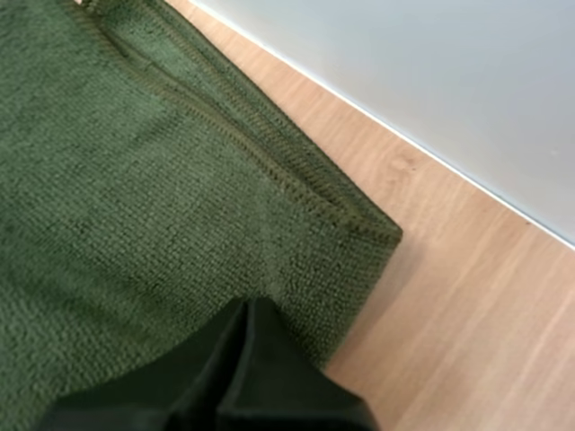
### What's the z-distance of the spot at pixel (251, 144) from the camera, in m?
I'd estimate 0.129 m.

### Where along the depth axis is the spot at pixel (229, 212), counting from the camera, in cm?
Its depth is about 12.5 cm.

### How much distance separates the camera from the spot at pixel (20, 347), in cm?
Close to 11.8 cm.

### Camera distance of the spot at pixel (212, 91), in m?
Approximately 0.140 m.

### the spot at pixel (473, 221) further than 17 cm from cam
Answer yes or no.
No

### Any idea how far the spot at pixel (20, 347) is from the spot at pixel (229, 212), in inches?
~3.3 in

